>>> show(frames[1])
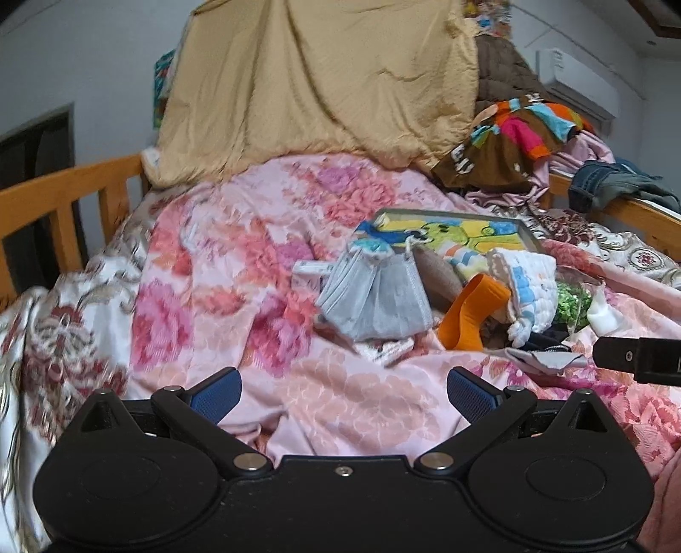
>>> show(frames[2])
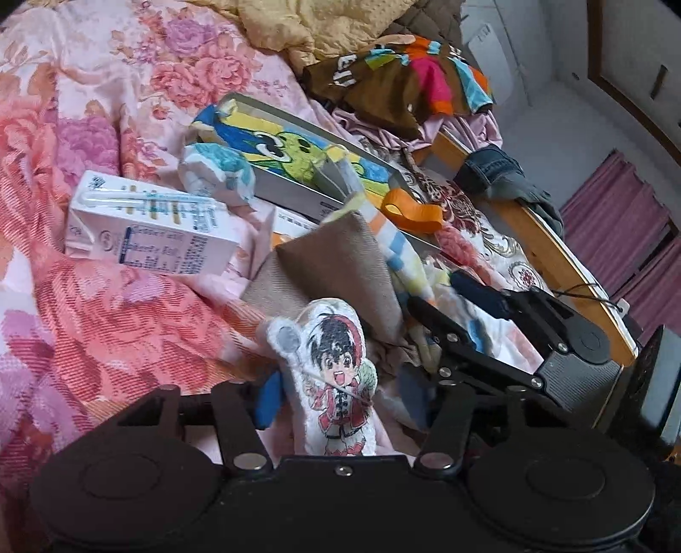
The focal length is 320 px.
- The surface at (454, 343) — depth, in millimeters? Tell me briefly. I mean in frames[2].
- About 195 mm.
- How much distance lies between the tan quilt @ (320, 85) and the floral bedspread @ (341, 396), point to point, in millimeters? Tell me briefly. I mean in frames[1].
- The distance is about 1153 mm.
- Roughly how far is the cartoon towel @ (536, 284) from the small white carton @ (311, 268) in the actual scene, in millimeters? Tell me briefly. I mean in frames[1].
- approx 290 mm
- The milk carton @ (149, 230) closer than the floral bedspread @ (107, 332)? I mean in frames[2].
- No
